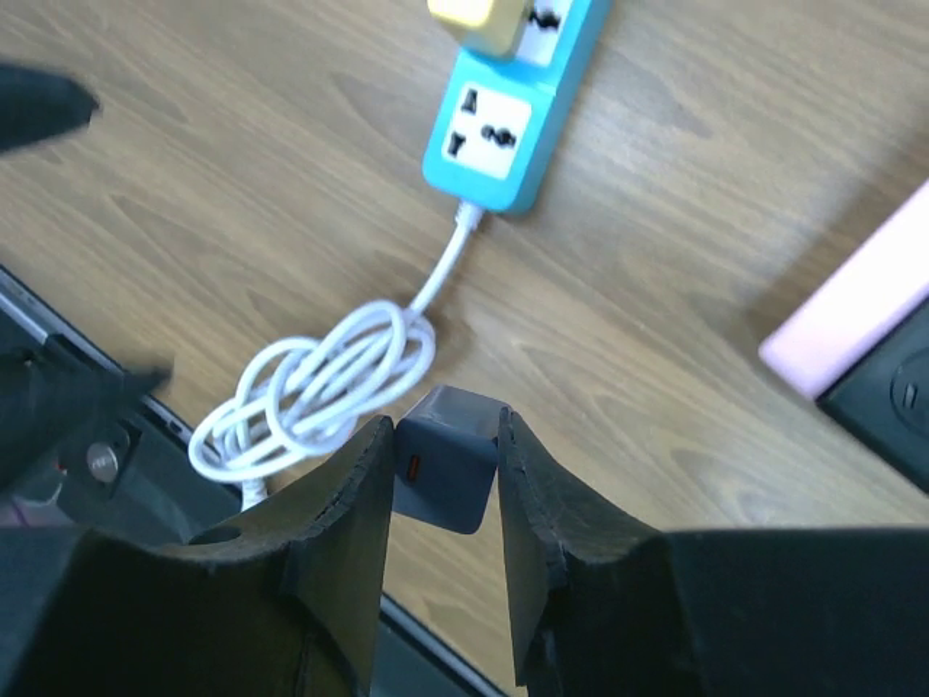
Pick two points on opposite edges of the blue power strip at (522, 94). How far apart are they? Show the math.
Physical size ≈ 5.5 cm
Opposite edges: (455, 68), (568, 112)
Apparent size = √((568 − 455)² + (112 − 68)²) = 121 px
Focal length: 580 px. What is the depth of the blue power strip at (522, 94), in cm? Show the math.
Depth = focal length × physical size ÷ apparent size = 580 × 5.5 ÷ 121 = 26.4 cm
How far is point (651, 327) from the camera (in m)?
0.27
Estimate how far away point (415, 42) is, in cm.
28.5
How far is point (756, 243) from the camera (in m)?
0.25
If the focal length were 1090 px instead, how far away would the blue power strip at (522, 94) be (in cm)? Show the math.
Depth = focal length × physical size ÷ apparent size = 1090 × 5.5 ÷ 121 = 49.5 cm
